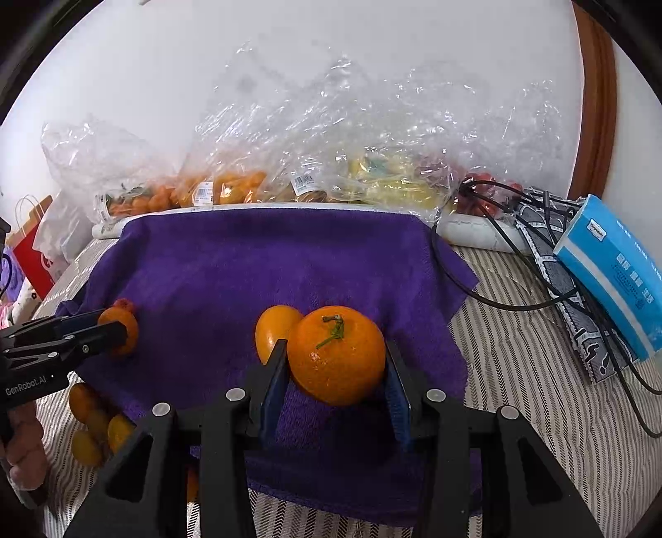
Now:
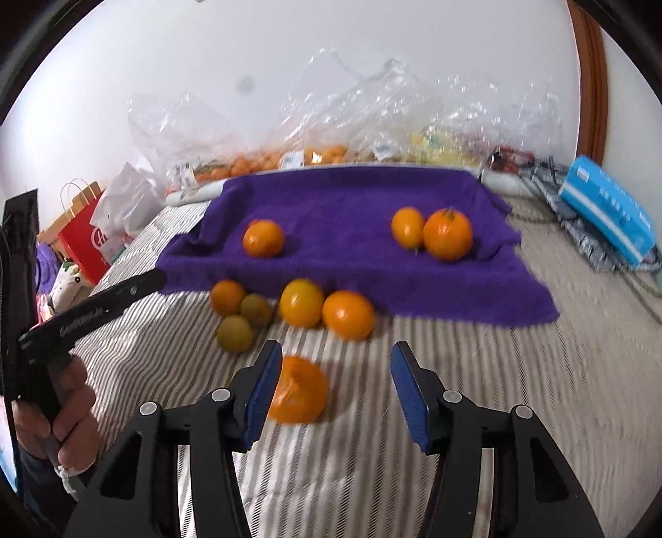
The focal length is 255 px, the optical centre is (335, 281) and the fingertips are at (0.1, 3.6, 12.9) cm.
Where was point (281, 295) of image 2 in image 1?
[109, 428]
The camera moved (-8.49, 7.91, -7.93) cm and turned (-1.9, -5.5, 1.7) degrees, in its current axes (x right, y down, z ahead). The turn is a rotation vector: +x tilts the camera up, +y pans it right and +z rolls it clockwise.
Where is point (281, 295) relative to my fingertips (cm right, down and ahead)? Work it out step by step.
Same point in image 1: (109, 428)
Lens distortion: too large to triangulate
Depth by eye ≈ 18.3 cm
Right of the camera = (x − centre x) × depth ÷ focal length = (281 − 335) × 18.3 ÷ 255 = -3.9 cm
Down from the camera = (y − centre y) × depth ÷ focal length = (295 − 281) × 18.3 ÷ 255 = 1.0 cm
From the fingertips = (right, down, depth) − fingertips = (-3.9, 1.0, 18.3) − (0.1, 3.6, 12.9) = (-4.0, -2.6, 5.4) cm
Would the fingertips close on that exact spot? no
